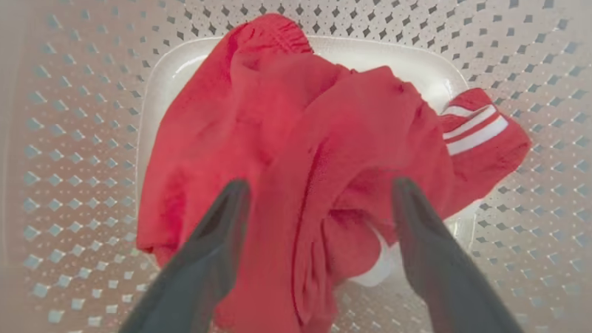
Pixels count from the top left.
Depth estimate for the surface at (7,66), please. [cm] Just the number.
16.5
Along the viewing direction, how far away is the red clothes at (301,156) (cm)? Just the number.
13.9
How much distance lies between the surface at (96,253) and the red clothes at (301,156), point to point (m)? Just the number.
0.141
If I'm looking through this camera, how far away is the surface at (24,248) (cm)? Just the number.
17.1
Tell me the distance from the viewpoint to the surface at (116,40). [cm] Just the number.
22.4
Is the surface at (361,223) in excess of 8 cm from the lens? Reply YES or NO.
YES.
